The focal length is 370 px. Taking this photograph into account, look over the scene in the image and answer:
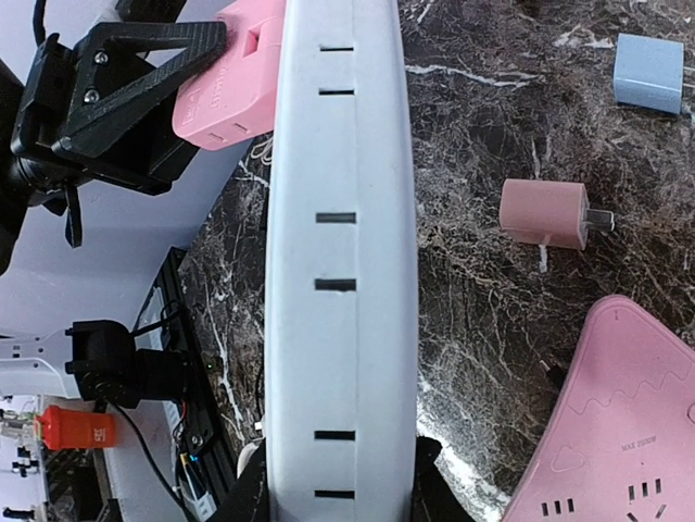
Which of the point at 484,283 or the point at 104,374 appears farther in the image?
the point at 104,374

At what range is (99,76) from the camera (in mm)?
127

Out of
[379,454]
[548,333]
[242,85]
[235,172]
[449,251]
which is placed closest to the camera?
[379,454]

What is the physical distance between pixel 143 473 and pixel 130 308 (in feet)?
0.97

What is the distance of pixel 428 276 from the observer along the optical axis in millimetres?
242

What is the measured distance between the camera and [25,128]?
116mm

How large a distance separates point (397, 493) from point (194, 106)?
0.14 meters

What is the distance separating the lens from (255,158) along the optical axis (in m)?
0.43

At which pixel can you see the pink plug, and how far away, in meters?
[234, 81], 0.118 meters

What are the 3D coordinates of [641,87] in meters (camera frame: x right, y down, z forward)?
(0.167, -0.095, 0.141)

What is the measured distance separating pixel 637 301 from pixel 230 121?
0.21 m

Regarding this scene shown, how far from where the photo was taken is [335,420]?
0.07 metres

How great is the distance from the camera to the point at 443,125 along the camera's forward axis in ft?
0.84

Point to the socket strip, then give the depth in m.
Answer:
(343, 271), 0.069 m

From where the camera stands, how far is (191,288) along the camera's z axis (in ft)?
1.56

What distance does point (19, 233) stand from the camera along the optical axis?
0.630 feet

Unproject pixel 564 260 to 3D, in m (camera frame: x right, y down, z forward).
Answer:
(0.127, -0.001, 0.182)

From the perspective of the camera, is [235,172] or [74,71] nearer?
[74,71]

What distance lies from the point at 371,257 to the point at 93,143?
13.5cm
